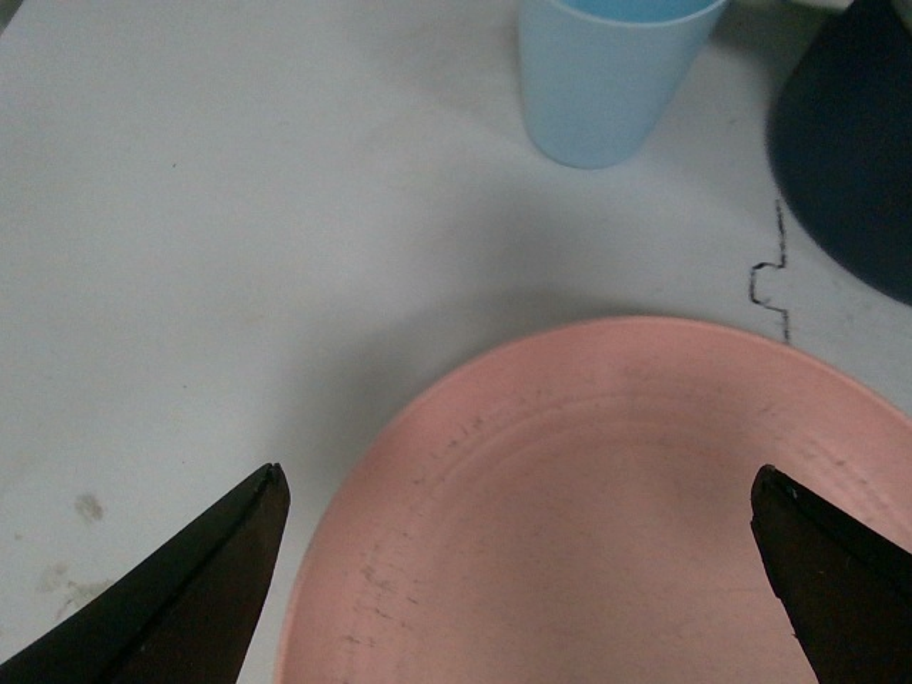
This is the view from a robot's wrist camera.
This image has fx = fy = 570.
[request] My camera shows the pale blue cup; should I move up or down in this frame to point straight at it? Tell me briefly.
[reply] Up.
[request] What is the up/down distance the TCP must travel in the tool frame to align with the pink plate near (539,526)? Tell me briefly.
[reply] Looks like 8.0 cm down.
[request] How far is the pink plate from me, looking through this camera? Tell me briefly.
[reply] Maybe 19.4 cm.
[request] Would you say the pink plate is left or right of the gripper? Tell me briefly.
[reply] Should be right.
